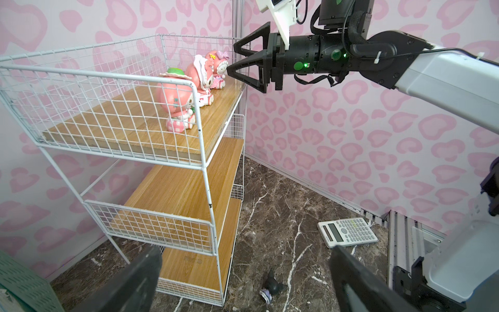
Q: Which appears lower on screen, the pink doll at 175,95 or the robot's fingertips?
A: the robot's fingertips
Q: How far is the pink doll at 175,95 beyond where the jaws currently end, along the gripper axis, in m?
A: 0.12 metres
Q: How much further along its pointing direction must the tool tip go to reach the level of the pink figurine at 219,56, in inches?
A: 11 inches
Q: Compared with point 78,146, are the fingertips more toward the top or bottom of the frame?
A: bottom
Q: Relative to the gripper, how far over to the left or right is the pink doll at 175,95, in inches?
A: left by 3 inches
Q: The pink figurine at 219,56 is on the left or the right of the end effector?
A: left
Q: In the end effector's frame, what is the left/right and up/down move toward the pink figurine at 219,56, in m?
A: left by 0.04 metres and up by 0.09 metres
